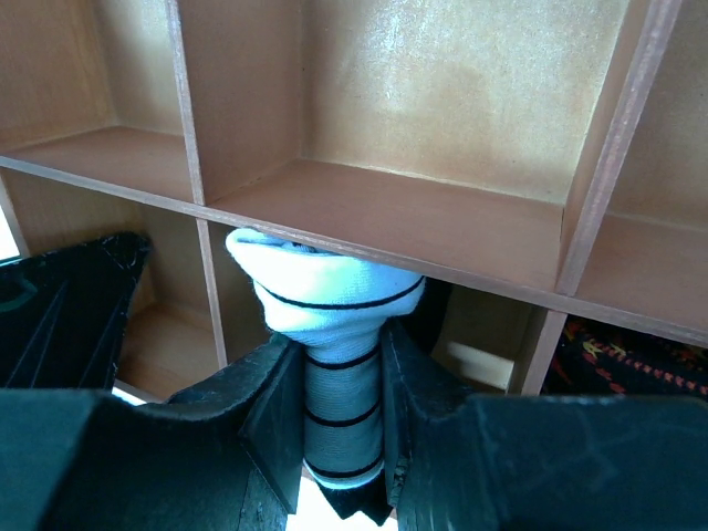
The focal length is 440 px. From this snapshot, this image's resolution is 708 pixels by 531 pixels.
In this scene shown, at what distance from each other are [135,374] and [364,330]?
11.6cm

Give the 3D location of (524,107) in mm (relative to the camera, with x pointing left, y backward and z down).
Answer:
(-42, -113, -41)

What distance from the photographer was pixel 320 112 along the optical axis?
0.14 metres

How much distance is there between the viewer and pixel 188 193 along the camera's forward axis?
0.12 m

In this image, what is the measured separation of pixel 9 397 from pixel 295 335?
72 mm

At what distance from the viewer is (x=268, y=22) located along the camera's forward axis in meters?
0.11

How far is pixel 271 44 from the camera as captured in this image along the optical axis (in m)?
0.12

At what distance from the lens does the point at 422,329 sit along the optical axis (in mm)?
142

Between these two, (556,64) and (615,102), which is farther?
(556,64)

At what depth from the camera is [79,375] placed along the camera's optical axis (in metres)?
0.15

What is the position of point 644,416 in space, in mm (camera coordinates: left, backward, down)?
(-22, -33, 12)

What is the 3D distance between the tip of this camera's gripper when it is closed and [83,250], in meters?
0.10

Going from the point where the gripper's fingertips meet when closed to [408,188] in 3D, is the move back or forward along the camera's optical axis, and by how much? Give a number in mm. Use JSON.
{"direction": "back", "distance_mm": 24}

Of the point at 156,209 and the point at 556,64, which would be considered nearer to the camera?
the point at 556,64

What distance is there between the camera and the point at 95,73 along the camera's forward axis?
6.43 inches

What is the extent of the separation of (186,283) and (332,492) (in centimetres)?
11.9

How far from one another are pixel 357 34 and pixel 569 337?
96 mm

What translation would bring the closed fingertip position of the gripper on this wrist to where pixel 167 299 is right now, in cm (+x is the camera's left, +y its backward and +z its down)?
(8.8, -5.7, -0.1)

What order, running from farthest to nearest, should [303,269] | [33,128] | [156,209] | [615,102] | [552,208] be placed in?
[156,209] > [33,128] > [552,208] > [303,269] > [615,102]

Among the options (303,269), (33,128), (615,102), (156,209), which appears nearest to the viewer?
(615,102)

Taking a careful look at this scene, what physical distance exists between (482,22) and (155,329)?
17.6cm

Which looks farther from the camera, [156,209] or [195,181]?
[156,209]

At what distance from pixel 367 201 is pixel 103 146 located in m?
0.10

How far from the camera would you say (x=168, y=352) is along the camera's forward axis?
183mm

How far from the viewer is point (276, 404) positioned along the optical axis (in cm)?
6.9

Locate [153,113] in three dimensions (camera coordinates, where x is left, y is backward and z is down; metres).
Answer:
(0.080, -0.164, -0.057)

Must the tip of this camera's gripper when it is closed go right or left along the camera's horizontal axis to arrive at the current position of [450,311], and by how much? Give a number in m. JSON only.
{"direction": "right", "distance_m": 0.035}
